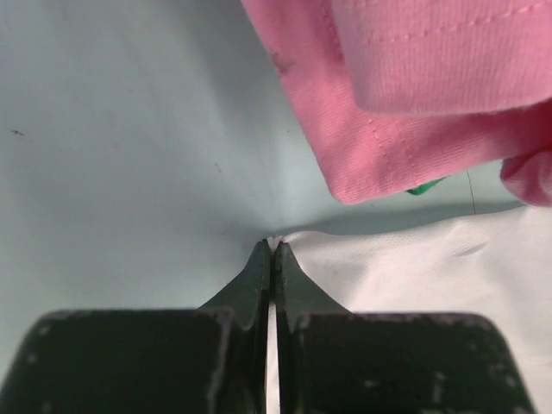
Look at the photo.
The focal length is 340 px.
farther from viewpoint point 58,23 vs point 47,291: Point 47,291.
point 100,110 observed depth: 0.12 m.
point 279,204 camera range: 0.15 m.
range to point 154,17: 0.12 m.
point-to-point distance point 365,127–point 100,110: 0.10 m.
camera-to-point 365,127 distance: 0.09 m.
